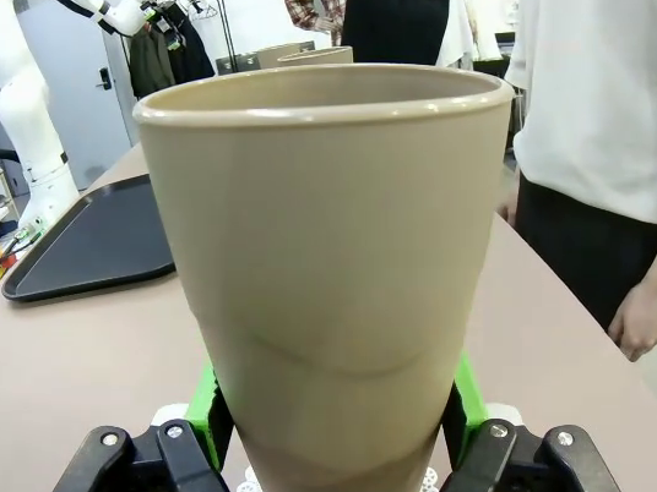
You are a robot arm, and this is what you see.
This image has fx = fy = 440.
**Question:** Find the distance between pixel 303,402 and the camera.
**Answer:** Looks like 8.9 cm.

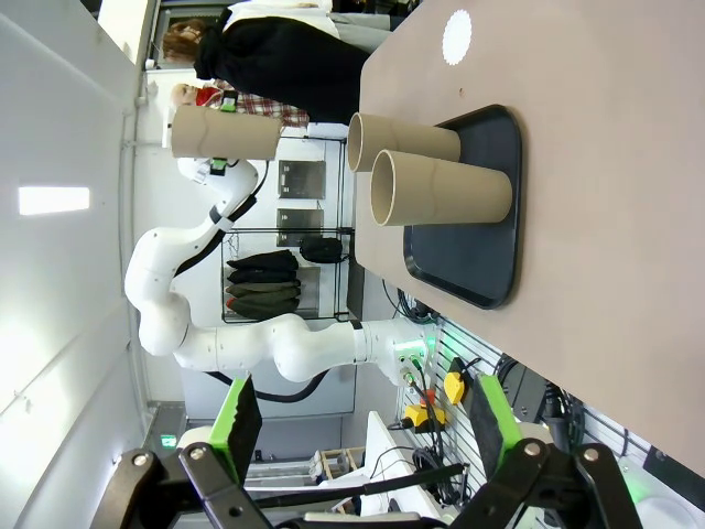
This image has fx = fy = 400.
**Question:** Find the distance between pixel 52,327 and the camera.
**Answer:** Looks like 224.3 cm.

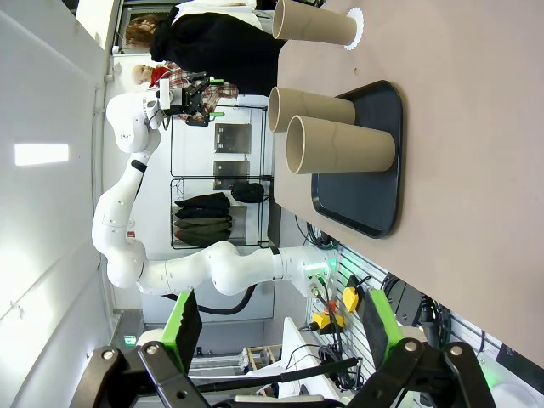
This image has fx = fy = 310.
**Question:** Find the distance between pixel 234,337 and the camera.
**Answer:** Looks like 475.5 cm.

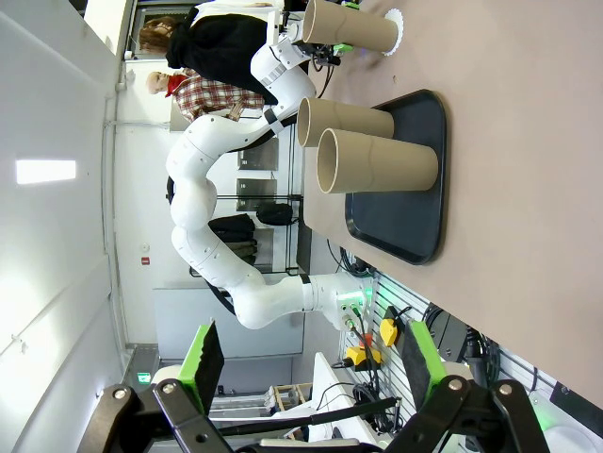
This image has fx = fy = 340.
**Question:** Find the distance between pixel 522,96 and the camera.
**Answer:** Looks like 29.3 cm.

